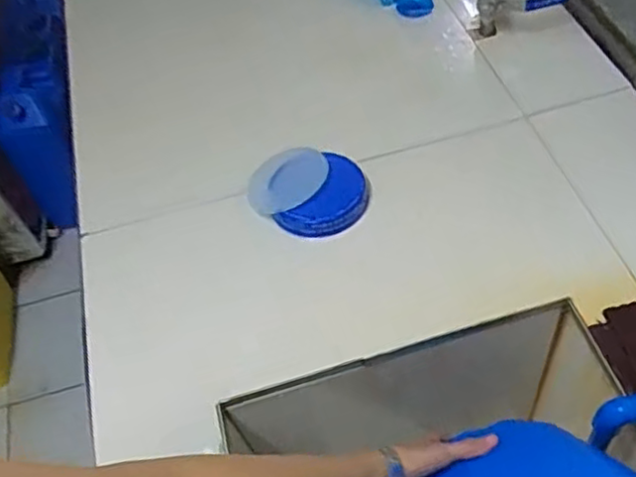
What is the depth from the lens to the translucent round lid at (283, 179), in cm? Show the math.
Edge pixels: (248, 199), (328, 162)
True span across the line of sight ≈ 10.8 cm
Span in the image = √((328 - 248)² + (199 - 162)²) = 88 px
Focal length ≈ 660 px
Distance from the camera = focal length × true span / span in the image = 660 × 10.8 / 88 = 81.0 cm
